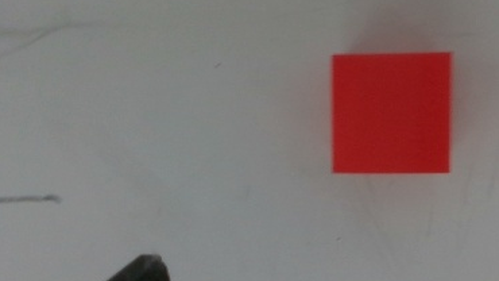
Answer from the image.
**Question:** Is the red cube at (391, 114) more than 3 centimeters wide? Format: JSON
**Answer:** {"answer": true}

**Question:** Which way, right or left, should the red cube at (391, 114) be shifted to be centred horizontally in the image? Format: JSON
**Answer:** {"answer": "left"}

